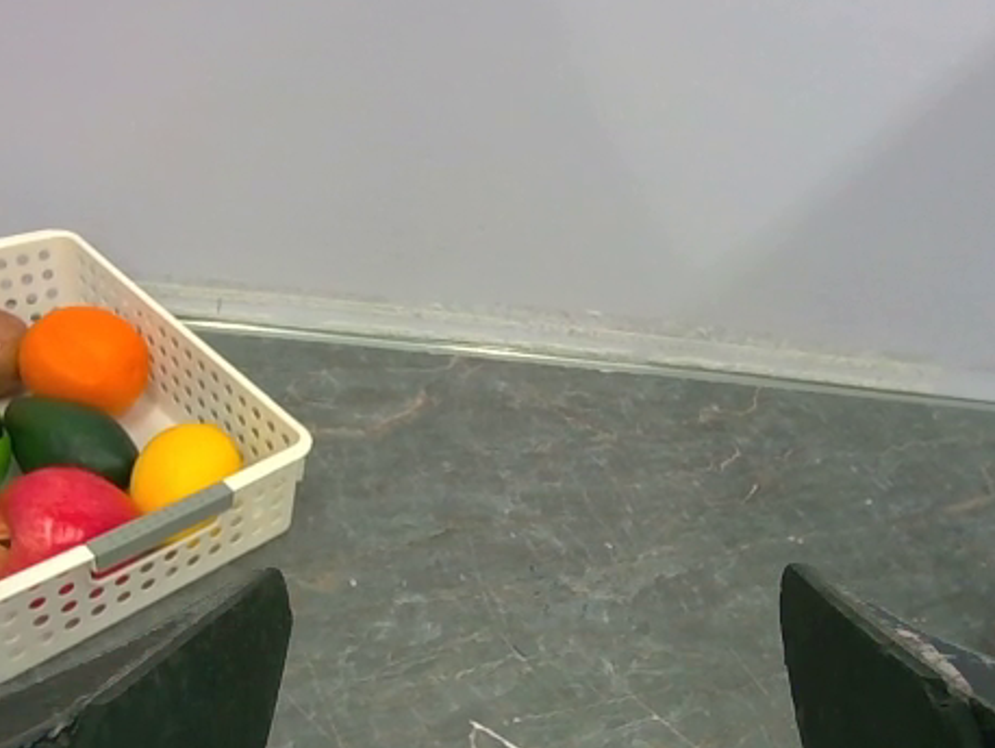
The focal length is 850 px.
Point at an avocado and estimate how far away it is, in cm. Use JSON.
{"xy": [48, 431], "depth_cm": 50.8}
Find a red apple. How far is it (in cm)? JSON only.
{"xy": [55, 507], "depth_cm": 44.4}
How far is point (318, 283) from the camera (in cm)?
74.6
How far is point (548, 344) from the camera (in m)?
0.80
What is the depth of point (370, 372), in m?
0.71
